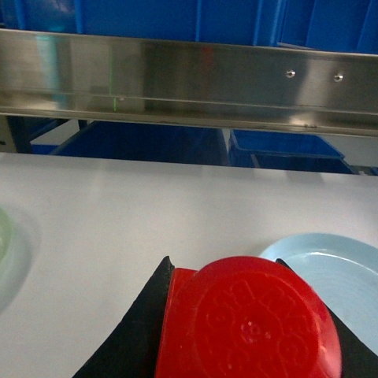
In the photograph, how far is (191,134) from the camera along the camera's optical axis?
934 mm

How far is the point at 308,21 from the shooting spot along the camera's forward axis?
0.771 metres

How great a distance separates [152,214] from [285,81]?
226 millimetres

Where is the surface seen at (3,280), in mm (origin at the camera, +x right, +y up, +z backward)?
(-175, -86, -297)

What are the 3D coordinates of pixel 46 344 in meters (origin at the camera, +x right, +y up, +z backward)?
(-0.116, -0.127, -0.256)

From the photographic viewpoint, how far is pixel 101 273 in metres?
0.315

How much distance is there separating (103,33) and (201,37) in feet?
0.369

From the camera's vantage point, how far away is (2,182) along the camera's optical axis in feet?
1.391

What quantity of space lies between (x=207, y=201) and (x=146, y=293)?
0.346 metres

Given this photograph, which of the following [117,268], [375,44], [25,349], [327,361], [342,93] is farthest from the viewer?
[375,44]

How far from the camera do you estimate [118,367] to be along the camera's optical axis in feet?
0.188

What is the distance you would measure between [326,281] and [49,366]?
26.0 centimetres

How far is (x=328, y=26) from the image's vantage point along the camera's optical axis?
0.769 m

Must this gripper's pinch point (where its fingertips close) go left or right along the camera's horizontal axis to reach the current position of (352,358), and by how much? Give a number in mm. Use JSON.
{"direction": "right", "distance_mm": 20}

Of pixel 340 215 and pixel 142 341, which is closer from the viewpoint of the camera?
pixel 142 341

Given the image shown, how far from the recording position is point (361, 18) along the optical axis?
0.752 metres

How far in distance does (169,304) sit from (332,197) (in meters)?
0.426

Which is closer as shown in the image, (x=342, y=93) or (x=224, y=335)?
(x=224, y=335)

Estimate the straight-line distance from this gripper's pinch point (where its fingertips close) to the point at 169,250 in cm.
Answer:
25.0

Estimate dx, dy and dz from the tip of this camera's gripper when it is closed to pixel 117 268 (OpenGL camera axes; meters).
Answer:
(-0.084, -0.056, -0.221)

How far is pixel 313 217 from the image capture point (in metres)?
0.404

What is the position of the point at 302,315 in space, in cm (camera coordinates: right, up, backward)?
(2.3, -2.5, -6.2)

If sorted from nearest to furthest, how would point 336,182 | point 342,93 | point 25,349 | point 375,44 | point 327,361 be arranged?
point 327,361, point 25,349, point 342,93, point 336,182, point 375,44

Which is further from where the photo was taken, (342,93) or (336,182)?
(336,182)

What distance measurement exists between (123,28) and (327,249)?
1.105ft

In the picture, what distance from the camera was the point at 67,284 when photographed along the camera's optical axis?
30.0cm

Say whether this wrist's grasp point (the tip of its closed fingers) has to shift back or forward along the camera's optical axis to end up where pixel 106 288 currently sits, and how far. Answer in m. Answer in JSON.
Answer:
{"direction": "forward", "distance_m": 0.201}
